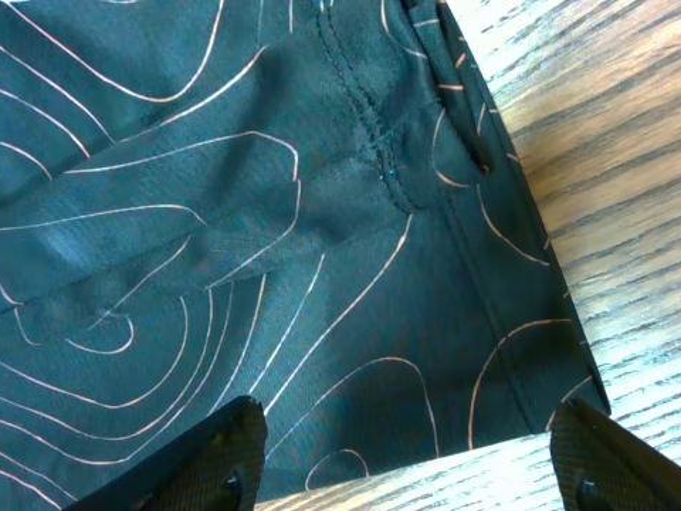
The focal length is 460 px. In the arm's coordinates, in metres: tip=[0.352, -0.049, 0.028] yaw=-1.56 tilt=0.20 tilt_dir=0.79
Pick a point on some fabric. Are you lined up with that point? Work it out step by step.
Fabric: at (248, 220)
Going straight down, the gripper lands at: (425, 341)
Error right in the image: about -0.051 m
Error up in the image: about 0.033 m
Image right, in the arm's axes = (cos(yaw), sin(yaw)) = (cos(-1.56), sin(-1.56)) = (0.011, -1.000)
Image up, in the arm's axes = (-sin(yaw), cos(yaw)) = (1.000, 0.011)
Move = error right * image right + error up * image up = -0.051 * (0.011, -1.000) + 0.033 * (1.000, 0.011) = (0.032, 0.051) m
Target = tip + move = (0.352, -0.049) + (0.032, 0.051) = (0.384, 0.002) m
Length of the move = sqrt(0.032^2 + 0.051^2) = 0.060 m
Lined up (within 0.02 m)? 0.060 >= 0.02, so no
